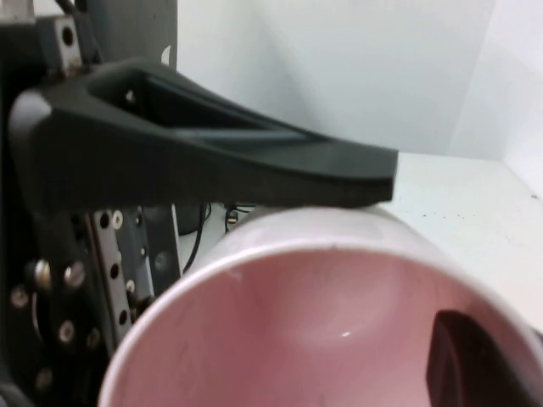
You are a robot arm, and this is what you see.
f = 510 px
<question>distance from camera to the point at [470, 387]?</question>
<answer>8.4 centimeters</answer>
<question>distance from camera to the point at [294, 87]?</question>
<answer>119.0 centimeters</answer>
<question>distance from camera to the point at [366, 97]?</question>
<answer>117.8 centimeters</answer>
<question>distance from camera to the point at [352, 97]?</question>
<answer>118.3 centimeters</answer>
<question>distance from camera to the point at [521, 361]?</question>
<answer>9.4 centimeters</answer>
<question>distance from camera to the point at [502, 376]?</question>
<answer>8.6 centimeters</answer>
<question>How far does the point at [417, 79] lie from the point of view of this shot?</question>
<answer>114.3 centimeters</answer>
